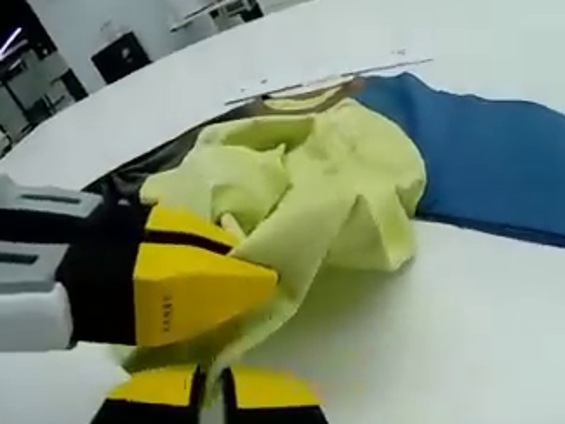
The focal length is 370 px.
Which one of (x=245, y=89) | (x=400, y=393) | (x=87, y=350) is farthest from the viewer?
(x=245, y=89)

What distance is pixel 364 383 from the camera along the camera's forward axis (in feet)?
0.504

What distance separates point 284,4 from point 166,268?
233.3 centimetres

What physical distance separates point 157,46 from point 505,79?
2.802 metres

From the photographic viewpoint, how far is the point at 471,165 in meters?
0.224

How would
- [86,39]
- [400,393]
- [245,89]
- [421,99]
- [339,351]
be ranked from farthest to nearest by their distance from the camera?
[86,39], [245,89], [421,99], [339,351], [400,393]

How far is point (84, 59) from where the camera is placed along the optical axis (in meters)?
2.626

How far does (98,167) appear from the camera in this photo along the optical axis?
53.9 cm

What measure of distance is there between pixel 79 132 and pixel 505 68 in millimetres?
940

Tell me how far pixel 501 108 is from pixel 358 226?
0.207 meters

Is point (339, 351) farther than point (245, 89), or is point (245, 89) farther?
point (245, 89)

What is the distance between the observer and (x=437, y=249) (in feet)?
0.639

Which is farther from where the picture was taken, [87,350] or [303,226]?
[87,350]

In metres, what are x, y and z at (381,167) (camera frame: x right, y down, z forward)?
(0.069, -0.029, 0.244)

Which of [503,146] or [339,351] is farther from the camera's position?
[503,146]

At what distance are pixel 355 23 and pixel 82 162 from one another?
565 millimetres

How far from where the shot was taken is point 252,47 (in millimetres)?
718

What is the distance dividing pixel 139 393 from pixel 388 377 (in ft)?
0.370

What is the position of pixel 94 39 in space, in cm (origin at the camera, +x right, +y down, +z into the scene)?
(-147.8, -143.0, 245.8)

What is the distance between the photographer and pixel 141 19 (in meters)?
2.425

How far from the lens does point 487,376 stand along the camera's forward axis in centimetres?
13.1

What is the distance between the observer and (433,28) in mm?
436

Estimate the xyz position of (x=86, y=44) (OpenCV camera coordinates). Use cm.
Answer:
(-159.1, -142.3, 250.7)
